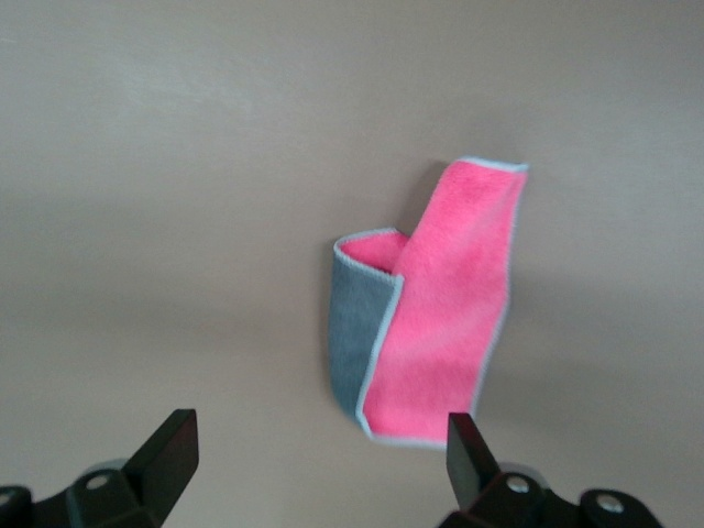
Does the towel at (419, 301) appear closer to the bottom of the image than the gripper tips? No
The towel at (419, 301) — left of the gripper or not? No
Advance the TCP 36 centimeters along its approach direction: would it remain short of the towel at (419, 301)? No
